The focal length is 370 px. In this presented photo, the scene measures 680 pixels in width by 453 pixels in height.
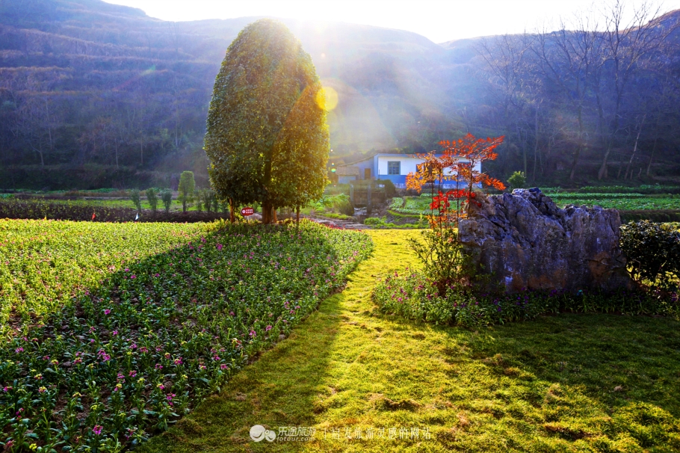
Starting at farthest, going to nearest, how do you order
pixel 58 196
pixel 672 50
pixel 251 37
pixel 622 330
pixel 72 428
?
pixel 672 50 > pixel 58 196 > pixel 251 37 > pixel 622 330 > pixel 72 428

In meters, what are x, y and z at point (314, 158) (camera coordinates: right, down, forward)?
(-0.94, -2.46, 13.48)

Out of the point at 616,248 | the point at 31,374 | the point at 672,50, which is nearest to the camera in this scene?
the point at 31,374

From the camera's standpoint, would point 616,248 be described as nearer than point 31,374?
No

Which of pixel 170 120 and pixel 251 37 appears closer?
pixel 251 37

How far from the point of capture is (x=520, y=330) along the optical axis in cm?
618

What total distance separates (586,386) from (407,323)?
9.10 ft

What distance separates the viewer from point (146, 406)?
402 cm

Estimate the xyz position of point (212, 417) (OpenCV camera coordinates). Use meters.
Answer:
(-1.38, 2.06, 4.00)

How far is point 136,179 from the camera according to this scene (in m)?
50.5

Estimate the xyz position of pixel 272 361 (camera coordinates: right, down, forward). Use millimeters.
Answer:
(-955, 1905, 5234)

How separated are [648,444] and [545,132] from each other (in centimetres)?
6035

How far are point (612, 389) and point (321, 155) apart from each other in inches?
436

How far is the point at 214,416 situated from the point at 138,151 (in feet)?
212

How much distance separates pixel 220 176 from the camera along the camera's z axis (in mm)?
13414

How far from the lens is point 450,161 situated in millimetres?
7090

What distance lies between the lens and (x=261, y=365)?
509cm

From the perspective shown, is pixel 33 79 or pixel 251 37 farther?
pixel 33 79

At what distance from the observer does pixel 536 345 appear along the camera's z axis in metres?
5.57

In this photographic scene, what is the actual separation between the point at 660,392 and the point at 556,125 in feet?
205

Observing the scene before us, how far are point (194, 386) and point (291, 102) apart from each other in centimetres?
1062

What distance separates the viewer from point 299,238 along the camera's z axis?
12.3 m

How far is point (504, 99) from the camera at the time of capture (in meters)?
68.2
